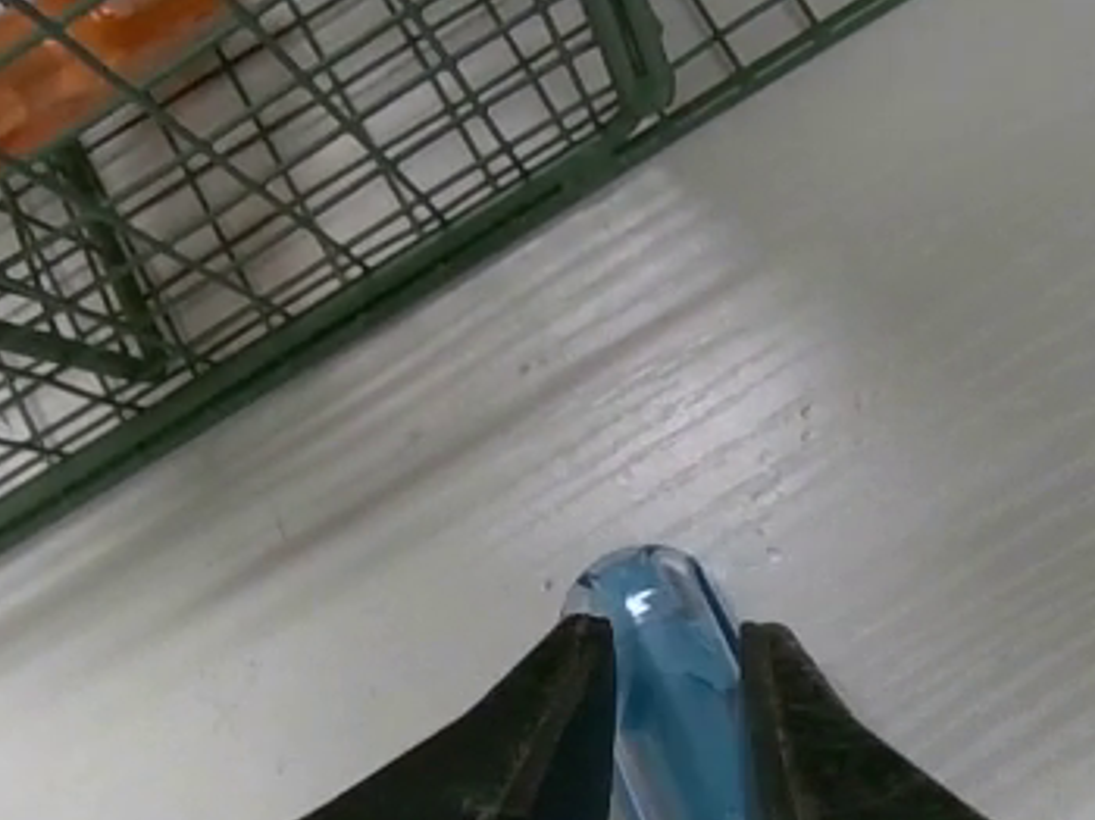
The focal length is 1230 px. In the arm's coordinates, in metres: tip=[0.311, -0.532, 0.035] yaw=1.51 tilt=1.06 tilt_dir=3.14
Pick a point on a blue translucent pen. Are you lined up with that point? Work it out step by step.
Blue translucent pen: at (683, 740)
Where the gripper would land if it went straight down: (678, 644)
Gap right in the picture ≈ 0.001 m
Gap up in the picture ≈ -0.012 m
Picture right, in the arm's axes = (cos(yaw), sin(yaw)) = (cos(1.51), sin(1.51)) = (0.061, 0.998)
Picture up, in the arm's axes = (-sin(yaw), cos(yaw)) = (-0.998, 0.061)
Move = gap right × picture right + gap up × picture up = 0.001 × (0.061, 0.998) + (-0.012) × (-0.998, 0.061) = (0.012, 0.000) m
New position = tip + move = (0.311, -0.532) + (0.012, 0.000) = (0.323, -0.532) m
Length of the move = √(0.012² + 0.000²) = 0.012 m
Lined up (within 0.02 m)? 0.012 < 0.02, so yes
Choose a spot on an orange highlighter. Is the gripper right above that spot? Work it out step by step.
Orange highlighter: at (161, 7)
Where the gripper would land if it went straight down: (678, 644)
Gap right in the picture ≈ -0.060 m
Gap up in the picture ≈ 0.077 m
Picture right, in the arm's axes = (cos(yaw), sin(yaw)) = (cos(1.51), sin(1.51)) = (0.061, 0.998)
Picture up, in the arm's axes = (-sin(yaw), cos(yaw)) = (-0.998, 0.061)
Move = gap right × picture right + gap up × picture up = -0.060 × (0.061, 0.998) + 0.077 × (-0.998, 0.061) = (-0.081, -0.055) m
New position = tip + move = (0.311, -0.532) + (-0.081, -0.055) = (0.230, -0.587) m
Length of the move = √((-0.081)² + (-0.055)²) = 0.098 m
Lined up (within 0.02 m)? 0.098 ≥ 0.02, so no
